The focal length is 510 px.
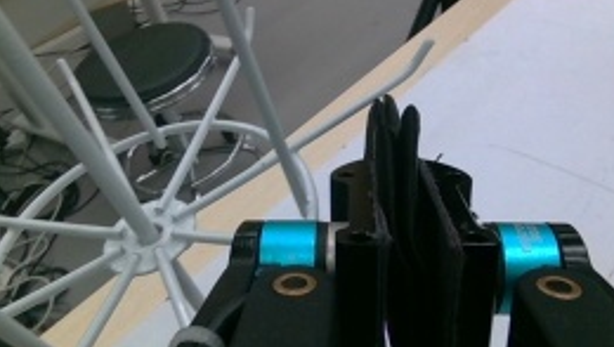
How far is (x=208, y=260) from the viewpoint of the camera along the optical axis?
16.14 inches

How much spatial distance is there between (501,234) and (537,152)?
368 mm

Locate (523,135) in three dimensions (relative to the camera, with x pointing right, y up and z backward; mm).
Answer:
(187, 33, -429)

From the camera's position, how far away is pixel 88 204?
153.2 centimetres

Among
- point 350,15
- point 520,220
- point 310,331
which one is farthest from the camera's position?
point 350,15

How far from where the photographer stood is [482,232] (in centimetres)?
7.9

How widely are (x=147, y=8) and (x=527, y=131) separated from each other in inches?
67.82

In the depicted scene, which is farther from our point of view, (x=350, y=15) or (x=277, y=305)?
(x=350, y=15)

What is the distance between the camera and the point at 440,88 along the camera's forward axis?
1.632 feet

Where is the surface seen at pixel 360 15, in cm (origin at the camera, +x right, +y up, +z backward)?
(20.4, 59.8, -192.8)

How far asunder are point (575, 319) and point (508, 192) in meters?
0.351

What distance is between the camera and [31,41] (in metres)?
1.638

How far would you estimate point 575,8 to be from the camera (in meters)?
0.551

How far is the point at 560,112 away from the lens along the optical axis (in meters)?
0.439

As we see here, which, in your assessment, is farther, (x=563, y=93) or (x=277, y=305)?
(x=563, y=93)

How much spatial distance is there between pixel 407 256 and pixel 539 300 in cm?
3.0

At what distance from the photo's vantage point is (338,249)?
3.16 inches

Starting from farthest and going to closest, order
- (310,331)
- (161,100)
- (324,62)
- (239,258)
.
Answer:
(324,62) > (161,100) > (239,258) > (310,331)

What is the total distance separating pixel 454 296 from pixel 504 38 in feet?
1.717

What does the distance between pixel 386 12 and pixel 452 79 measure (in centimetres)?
149.2

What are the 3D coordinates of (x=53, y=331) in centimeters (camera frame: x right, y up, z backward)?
(-19.4, -12.2, -40.5)

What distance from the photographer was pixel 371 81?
0.560 m

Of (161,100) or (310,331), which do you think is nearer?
(310,331)
